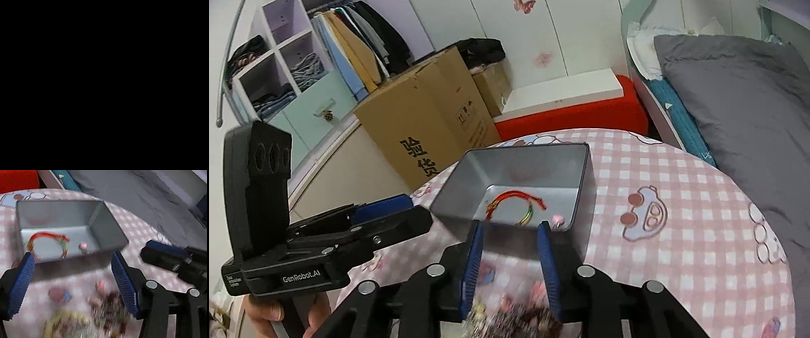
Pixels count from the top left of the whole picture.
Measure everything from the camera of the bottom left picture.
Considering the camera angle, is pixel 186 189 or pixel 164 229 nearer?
pixel 164 229

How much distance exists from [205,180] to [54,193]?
56.06 inches

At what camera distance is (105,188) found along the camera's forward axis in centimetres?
82.8

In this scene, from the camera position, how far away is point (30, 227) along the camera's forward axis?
0.23m

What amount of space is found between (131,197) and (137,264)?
0.69 meters

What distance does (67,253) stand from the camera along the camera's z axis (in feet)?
0.80

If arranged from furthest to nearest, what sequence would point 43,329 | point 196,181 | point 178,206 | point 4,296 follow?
point 196,181
point 178,206
point 43,329
point 4,296

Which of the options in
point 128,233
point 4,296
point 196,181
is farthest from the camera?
point 196,181

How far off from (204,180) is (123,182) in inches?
33.63

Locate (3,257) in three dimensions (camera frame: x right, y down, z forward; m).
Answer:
(-0.138, 0.012, 0.188)

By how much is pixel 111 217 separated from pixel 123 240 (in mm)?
41

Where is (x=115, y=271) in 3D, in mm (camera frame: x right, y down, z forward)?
(9, 13, 115)

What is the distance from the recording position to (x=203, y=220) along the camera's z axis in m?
1.23

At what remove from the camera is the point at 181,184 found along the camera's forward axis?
1357mm

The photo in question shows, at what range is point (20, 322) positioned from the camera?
0.16 meters

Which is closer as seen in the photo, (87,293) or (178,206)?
(87,293)

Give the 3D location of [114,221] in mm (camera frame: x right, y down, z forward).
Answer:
(17, -48, 236)

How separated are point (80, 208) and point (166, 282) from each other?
226 mm

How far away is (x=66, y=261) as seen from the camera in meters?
0.17

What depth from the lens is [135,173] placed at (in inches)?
44.57

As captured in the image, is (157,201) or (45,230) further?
(157,201)

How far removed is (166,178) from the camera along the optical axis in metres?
1.46

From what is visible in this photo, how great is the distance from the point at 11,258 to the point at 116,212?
26.1cm
